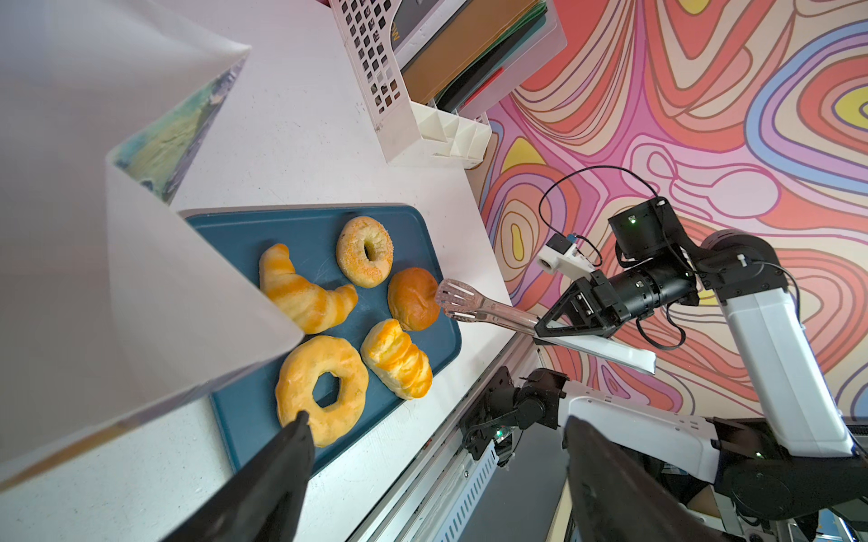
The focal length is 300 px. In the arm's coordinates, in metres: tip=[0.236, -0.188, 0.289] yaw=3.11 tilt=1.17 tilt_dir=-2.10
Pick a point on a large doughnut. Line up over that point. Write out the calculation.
Large doughnut: pixel (327, 354)
Spot straight below the gripper: (191, 437)
Gap right in the picture ≈ 0.093 m
Gap up in the picture ≈ 0.075 m
Picture right, in the arm's axes = (cos(yaw), sin(yaw)) = (cos(3.11), sin(3.11)) = (-1.000, 0.032)
Picture up, in the arm's axes = (-sin(yaw), cos(yaw)) = (-0.032, -1.000)
Move = gap right * picture right + gap up * picture up = 0.093 * (-1.000, 0.032) + 0.075 * (-0.032, -1.000) = (-0.095, -0.072) m
New position = tip + move = (0.236, -0.188) + (-0.095, -0.072) = (0.141, -0.260) m
Length of the move = sqrt((-0.095)^2 + (-0.072)^2) = 0.119 m
Already lined up (within 0.02 m)? 0.119 >= 0.02, so no
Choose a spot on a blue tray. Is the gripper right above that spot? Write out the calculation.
Blue tray: pixel (245, 232)
Spot straight below the gripper: (191, 437)
Gap right in the picture ≈ -0.011 m (as if seen from straight overhead; perspective puts the point's pixel right of the landing spot)
Gap up in the picture ≈ 0.185 m
Picture right, in the arm's axes = (cos(yaw), sin(yaw)) = (cos(3.11), sin(3.11)) = (-1.000, 0.032)
Picture up, in the arm's axes = (-sin(yaw), cos(yaw)) = (-0.032, -1.000)
Move = gap right * picture right + gap up * picture up = -0.011 * (-1.000, 0.032) + 0.185 * (-0.032, -1.000) = (0.005, -0.185) m
New position = tip + move = (0.236, -0.188) + (0.005, -0.185) = (0.241, -0.373) m
Length of the move = sqrt(0.005^2 + (-0.185)^2) = 0.185 m
Lined up (within 0.02 m)? 0.185 >= 0.02, so no
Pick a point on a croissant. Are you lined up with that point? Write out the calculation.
Croissant: pixel (318, 309)
Spot straight below the gripper: (191, 437)
Gap right in the picture ≈ 0.067 m
Gap up in the picture ≈ 0.114 m
Picture right, in the arm's axes = (cos(yaw), sin(yaw)) = (cos(3.11), sin(3.11)) = (-1.000, 0.032)
Picture up, in the arm's axes = (-sin(yaw), cos(yaw)) = (-0.032, -1.000)
Move = gap right * picture right + gap up * picture up = 0.067 * (-1.000, 0.032) + 0.114 * (-0.032, -1.000) = (-0.071, -0.112) m
New position = tip + move = (0.236, -0.188) + (-0.071, -0.112) = (0.165, -0.300) m
Length of the move = sqrt((-0.071)^2 + (-0.112)^2) = 0.133 m
Lined up (within 0.02 m)? 0.133 >= 0.02, so no
